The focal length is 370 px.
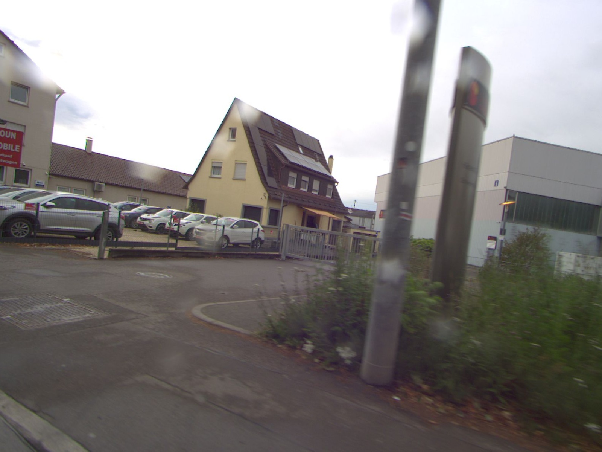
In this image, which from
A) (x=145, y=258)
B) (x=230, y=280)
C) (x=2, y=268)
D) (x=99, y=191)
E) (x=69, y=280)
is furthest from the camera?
(x=99, y=191)

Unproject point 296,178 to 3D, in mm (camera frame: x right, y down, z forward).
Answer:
(-336, -3710, 30678)

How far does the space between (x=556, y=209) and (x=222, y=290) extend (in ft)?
125

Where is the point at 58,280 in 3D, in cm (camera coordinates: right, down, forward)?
(-433, 94, 689)

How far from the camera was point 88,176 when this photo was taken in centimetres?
3565

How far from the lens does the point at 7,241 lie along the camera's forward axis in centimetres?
1111

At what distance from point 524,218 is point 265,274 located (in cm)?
3211

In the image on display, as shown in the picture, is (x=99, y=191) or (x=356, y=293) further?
(x=99, y=191)

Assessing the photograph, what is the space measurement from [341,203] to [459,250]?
32.2 meters

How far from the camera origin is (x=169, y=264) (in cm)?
1102

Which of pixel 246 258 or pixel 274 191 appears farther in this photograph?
pixel 274 191

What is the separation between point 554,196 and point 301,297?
1433 inches

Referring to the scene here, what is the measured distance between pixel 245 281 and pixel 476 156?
20.9 feet

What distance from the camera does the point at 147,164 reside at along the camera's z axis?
4516cm

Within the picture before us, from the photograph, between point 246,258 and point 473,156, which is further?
point 246,258

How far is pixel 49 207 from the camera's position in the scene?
12.6m

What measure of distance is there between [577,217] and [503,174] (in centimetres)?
889

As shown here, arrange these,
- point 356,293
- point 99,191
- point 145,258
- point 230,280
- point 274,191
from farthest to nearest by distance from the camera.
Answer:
point 99,191
point 274,191
point 145,258
point 230,280
point 356,293

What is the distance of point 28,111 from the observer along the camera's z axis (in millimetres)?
29022

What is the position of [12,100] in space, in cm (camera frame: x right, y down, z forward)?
(-2116, -884, 2884)

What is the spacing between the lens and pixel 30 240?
11.6 meters

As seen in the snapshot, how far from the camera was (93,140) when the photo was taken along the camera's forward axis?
3945 cm

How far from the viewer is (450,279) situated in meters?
4.93
